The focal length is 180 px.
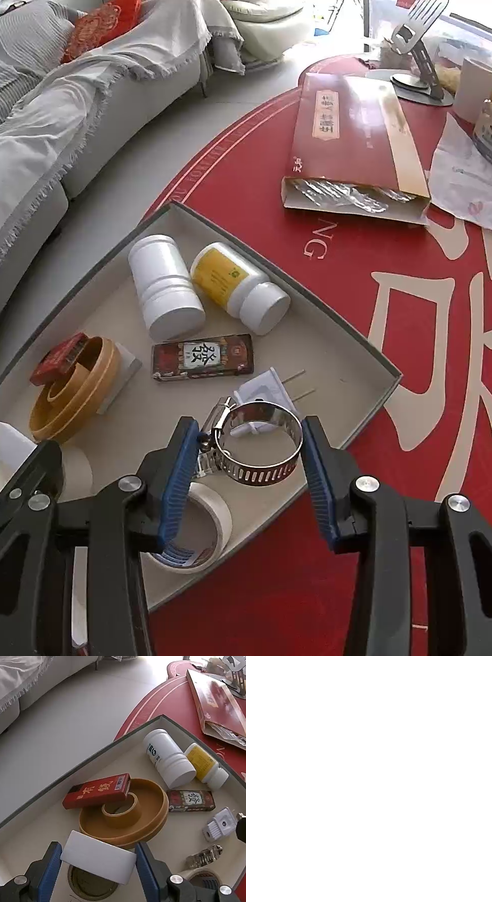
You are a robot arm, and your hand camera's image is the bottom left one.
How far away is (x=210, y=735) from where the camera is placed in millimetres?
284

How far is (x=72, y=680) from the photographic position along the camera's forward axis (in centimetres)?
120.7

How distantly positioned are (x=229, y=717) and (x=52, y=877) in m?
0.378

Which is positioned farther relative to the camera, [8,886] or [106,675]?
[106,675]

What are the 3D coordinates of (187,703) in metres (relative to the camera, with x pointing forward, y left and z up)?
(0.334, -0.141, 0.164)

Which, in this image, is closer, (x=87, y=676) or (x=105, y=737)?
(x=105, y=737)

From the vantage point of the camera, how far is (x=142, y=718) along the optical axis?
28.6cm

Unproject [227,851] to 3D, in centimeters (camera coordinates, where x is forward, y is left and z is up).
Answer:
(17.2, -13.0, -8.1)

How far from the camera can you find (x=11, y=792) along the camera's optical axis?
65.6cm

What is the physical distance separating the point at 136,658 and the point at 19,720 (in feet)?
4.651

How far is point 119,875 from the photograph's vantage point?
98mm

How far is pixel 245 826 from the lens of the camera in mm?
113

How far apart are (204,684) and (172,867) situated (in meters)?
0.422

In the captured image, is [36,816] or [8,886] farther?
[36,816]

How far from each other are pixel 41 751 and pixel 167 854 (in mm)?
796

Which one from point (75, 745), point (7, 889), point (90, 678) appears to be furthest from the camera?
point (90, 678)

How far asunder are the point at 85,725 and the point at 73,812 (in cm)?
81.5

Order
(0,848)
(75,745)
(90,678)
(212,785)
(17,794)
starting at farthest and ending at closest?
1. (90,678)
2. (75,745)
3. (17,794)
4. (212,785)
5. (0,848)

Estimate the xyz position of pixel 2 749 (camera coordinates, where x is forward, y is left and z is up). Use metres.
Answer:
(0.780, 0.641, 0.182)

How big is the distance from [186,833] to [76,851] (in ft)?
0.423

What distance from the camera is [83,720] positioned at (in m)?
0.936

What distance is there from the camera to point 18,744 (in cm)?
80.4

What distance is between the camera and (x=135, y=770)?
220 millimetres
